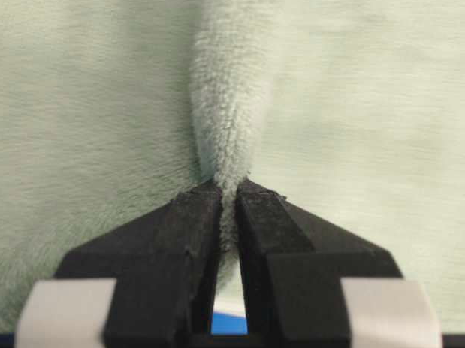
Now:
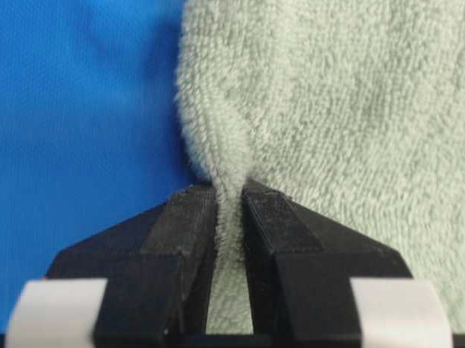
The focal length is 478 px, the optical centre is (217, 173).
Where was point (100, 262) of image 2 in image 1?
on the gripper
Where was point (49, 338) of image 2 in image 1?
on the gripper
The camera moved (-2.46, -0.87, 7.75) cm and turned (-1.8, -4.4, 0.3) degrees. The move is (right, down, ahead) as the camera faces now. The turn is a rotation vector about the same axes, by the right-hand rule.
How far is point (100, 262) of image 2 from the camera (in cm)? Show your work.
In image 1: it moves with the camera, so can't triangulate
Estimated depth ~ 8.2 cm
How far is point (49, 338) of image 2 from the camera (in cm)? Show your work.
In image 1: it moves with the camera, so can't triangulate
Estimated depth ~ 7.3 cm
